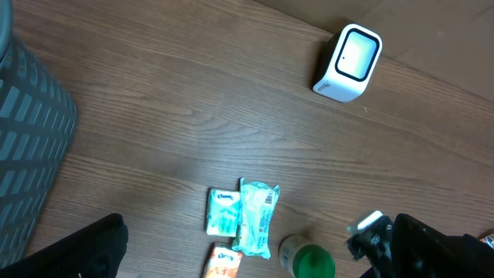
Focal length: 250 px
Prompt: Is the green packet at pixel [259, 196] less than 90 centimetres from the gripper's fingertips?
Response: yep

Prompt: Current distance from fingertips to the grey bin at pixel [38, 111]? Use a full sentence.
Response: Measured from the fingertips, the grey bin is 28.4 centimetres away.

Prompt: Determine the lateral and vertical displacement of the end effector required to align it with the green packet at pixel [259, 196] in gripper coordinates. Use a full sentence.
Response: The in-plane displacement from the gripper axis to the green packet at pixel [259, 196] amounts to 2.1 centimetres to the right and 21.3 centimetres down.

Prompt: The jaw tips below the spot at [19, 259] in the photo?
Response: Nope.

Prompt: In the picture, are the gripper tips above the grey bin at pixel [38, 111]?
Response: Nope.

